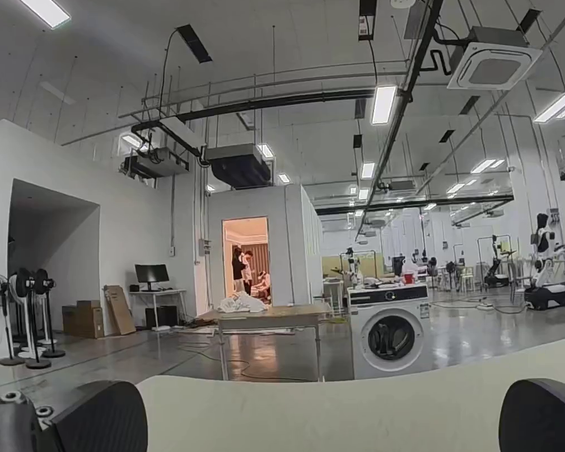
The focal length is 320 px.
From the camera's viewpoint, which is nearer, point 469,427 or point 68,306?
point 469,427

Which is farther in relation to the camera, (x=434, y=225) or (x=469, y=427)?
(x=434, y=225)

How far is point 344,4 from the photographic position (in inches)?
178.71

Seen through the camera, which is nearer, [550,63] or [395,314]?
[395,314]

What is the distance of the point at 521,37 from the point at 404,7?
1.79 m

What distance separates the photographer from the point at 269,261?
7.45 metres

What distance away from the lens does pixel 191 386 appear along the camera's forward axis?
1.16 meters

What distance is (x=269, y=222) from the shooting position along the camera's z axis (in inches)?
298.22

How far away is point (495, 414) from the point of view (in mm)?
622

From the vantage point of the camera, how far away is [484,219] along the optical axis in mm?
7989

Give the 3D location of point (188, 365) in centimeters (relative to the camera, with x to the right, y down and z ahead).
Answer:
(-114.1, 163.3, 345.9)

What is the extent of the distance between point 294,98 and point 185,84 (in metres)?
3.28

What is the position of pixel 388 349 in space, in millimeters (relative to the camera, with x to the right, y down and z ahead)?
(789, 955, 2210)

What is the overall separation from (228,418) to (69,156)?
5.36 meters

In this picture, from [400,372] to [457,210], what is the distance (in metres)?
7.54

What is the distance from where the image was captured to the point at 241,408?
0.95m

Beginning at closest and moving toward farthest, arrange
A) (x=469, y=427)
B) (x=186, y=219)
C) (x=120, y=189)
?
(x=469, y=427) → (x=120, y=189) → (x=186, y=219)

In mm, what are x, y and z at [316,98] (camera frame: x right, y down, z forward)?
(526, -2107, 4932)

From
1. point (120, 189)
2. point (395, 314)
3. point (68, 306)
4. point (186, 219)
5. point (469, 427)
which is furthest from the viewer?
point (186, 219)

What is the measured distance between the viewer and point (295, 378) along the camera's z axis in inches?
112.41

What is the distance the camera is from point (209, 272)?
757.3cm

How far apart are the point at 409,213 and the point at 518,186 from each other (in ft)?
10.45

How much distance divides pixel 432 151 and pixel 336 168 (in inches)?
122.14
